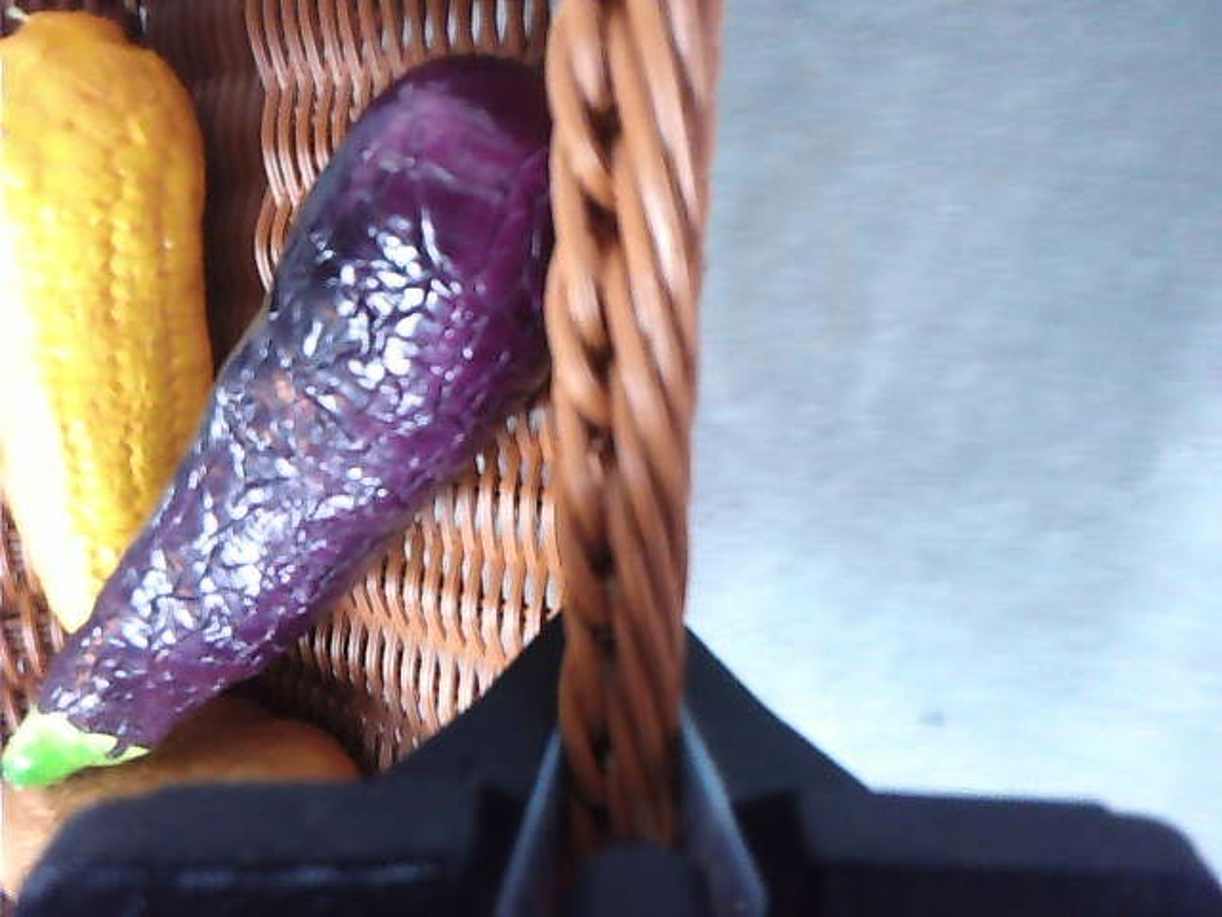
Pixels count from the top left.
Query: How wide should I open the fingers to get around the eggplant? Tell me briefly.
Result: Probably around 4.0 cm.
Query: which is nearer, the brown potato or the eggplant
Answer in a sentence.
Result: The eggplant is the nearer one.
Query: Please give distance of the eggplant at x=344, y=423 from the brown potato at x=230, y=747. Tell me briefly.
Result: roughly 10.8 cm
